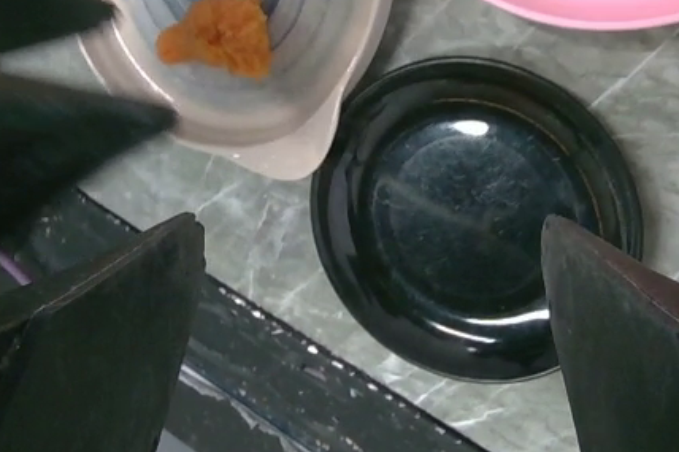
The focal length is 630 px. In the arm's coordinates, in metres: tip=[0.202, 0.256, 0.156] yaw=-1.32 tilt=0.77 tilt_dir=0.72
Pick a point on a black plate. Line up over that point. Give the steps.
Black plate: at (448, 168)
Spot straight below the gripper: (509, 136)
Gap right in the image ≈ -0.028 m
Gap up in the image ≈ -0.018 m
Image right, in the arm's axes = (cos(yaw), sin(yaw)) = (cos(-1.32), sin(-1.32)) = (0.248, -0.969)
Image up, in the arm's axes = (-sin(yaw), cos(yaw)) = (0.969, 0.248)
Move = gap right · image right + gap up · image up = -0.028 · (0.248, -0.969) + (-0.018) · (0.969, 0.248) = (-0.024, 0.023) m
Goal = tip + move = (0.202, 0.256) + (-0.024, 0.023) = (0.178, 0.279) m
Distance to move = √((-0.024)² + 0.023²) = 0.033 m
Already lined up (within 0.02 m)? 0.033 ≥ 0.02, so no
